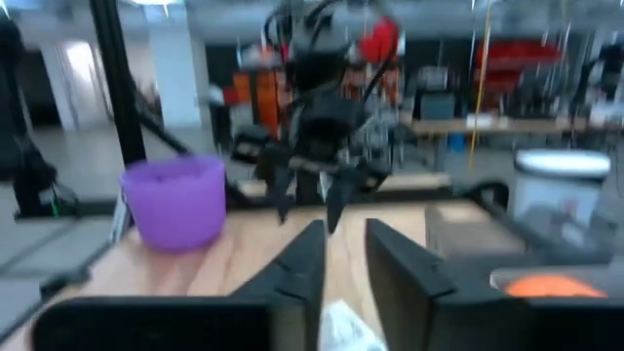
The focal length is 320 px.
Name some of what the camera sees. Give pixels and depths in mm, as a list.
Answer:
- round purple bowl (175,199): 492 mm

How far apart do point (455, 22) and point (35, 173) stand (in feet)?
15.557

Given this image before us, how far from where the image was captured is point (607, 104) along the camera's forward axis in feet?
7.800

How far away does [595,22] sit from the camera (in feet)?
13.271

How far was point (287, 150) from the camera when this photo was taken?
13.09 inches

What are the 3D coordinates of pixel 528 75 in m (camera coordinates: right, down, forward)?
(2.980, -1.415, 4.312)

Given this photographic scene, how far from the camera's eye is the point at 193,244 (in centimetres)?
54.0

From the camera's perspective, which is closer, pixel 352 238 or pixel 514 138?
pixel 352 238

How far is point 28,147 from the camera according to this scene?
2.127 ft

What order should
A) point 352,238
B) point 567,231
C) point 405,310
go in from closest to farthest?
point 405,310 < point 567,231 < point 352,238

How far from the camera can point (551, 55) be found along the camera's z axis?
4.222 metres

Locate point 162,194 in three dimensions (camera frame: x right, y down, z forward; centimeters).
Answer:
(-23.1, 2.5, 48.1)

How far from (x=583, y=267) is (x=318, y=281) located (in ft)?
1.330

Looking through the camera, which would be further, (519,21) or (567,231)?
(519,21)

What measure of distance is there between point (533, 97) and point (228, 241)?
2975mm

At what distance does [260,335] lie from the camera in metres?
0.035

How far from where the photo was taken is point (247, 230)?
616 mm

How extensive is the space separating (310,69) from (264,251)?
0.323m
